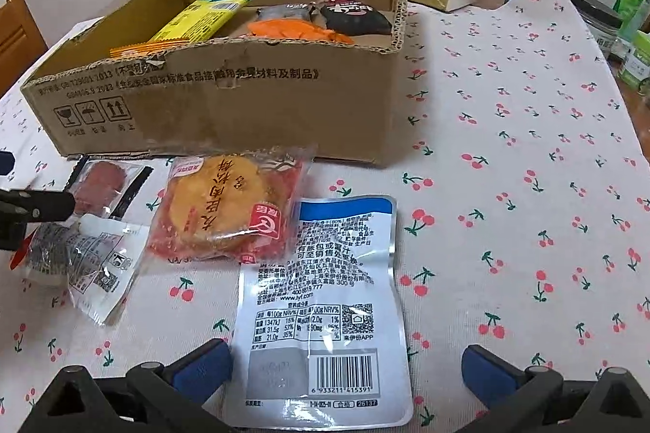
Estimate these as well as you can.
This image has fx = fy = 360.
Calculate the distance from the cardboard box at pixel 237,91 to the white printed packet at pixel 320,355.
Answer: Somewhere around 5.2 inches.
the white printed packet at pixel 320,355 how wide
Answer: Somewhere near 2.9 inches.
